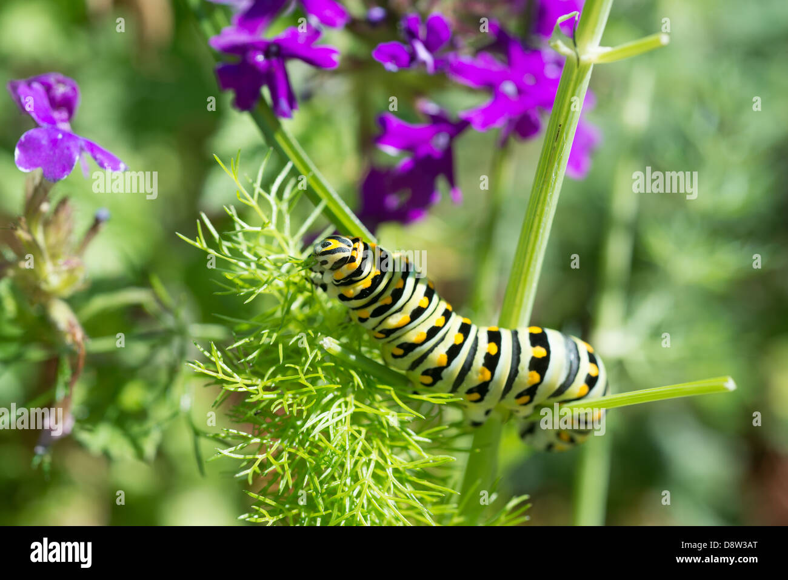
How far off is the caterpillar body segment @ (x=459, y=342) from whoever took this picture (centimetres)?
The distance from the camera to the caterpillar body segment @ (x=459, y=342) is 12.2 cm.

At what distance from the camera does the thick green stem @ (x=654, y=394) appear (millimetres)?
In camera coordinates, the thick green stem @ (x=654, y=394) has a depth of 112 mm.

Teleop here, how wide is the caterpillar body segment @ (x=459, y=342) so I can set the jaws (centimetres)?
The real width of the caterpillar body segment @ (x=459, y=342) is roughly 0.9 cm.

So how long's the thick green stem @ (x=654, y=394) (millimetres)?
Measured along its longest side, the thick green stem @ (x=654, y=394) is about 19 mm.

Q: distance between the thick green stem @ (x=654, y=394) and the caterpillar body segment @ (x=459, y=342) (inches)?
The distance from the thick green stem @ (x=654, y=394) to the caterpillar body segment @ (x=459, y=342) is 0.9 in.

